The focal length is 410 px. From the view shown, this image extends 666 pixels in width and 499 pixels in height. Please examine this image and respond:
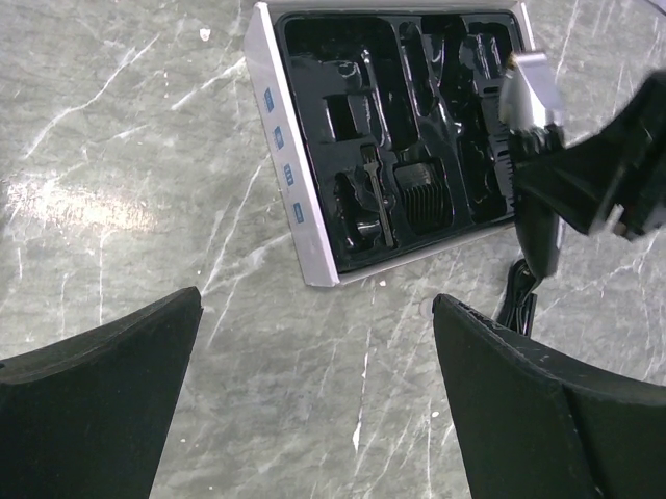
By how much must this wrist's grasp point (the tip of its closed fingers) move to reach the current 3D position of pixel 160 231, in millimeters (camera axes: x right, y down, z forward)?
(-121, -33, 153)

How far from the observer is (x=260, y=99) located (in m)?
0.33

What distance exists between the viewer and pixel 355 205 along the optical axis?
0.31 m

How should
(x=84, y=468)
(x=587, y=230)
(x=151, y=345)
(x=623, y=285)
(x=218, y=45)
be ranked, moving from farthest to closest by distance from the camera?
1. (x=623, y=285)
2. (x=218, y=45)
3. (x=587, y=230)
4. (x=151, y=345)
5. (x=84, y=468)

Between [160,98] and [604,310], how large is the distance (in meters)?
0.56

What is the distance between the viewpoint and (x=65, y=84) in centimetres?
28.0

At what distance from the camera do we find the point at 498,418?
0.09m

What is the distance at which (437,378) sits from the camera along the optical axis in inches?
15.82

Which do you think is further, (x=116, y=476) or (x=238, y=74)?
(x=238, y=74)

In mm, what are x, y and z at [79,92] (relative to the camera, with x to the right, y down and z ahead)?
(-177, -113, 283)

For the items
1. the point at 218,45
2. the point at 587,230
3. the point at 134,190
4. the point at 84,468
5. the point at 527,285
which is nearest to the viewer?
the point at 84,468

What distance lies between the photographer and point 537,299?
0.47 meters

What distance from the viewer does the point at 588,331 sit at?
50.2 cm

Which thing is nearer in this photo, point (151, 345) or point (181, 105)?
point (151, 345)

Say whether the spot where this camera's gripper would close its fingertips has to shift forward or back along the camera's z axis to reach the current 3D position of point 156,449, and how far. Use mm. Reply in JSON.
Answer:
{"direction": "back", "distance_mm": 34}

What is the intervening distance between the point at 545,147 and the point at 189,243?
0.28 m

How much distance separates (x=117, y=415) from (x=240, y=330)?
0.23 m

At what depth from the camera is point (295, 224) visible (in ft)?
1.07

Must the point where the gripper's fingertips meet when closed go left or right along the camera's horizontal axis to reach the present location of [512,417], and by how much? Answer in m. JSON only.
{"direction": "right", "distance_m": 0.043}

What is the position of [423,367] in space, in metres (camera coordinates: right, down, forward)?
(0.089, 0.112, 0.395)

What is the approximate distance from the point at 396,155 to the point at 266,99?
11.6 cm

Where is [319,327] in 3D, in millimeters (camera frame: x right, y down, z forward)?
(-10, 65, 352)

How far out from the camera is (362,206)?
313 mm

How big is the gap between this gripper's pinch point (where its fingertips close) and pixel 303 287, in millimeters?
199

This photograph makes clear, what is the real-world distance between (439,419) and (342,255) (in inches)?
8.46

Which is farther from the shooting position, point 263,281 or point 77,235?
point 263,281

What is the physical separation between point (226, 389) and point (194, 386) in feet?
0.08
